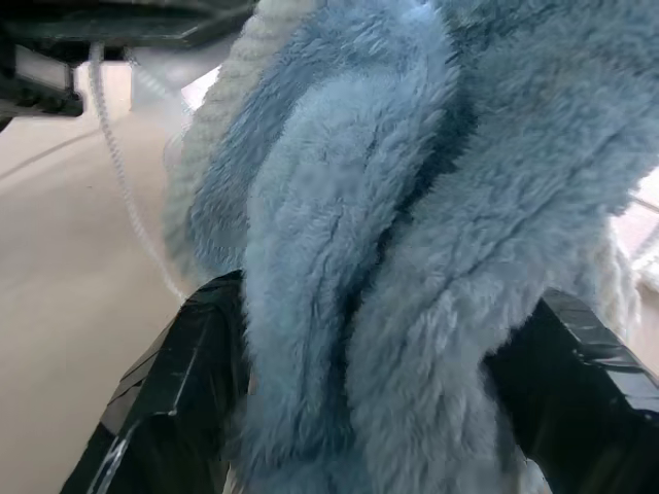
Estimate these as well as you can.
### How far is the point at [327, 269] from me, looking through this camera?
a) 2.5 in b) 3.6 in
a

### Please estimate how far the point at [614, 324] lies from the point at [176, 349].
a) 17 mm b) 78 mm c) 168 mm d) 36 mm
b

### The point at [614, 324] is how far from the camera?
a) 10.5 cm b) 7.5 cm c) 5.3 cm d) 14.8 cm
b

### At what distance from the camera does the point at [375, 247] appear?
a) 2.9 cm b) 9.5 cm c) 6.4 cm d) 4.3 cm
c

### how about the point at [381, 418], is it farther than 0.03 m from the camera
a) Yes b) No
a

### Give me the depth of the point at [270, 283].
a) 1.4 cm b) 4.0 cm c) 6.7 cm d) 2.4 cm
c

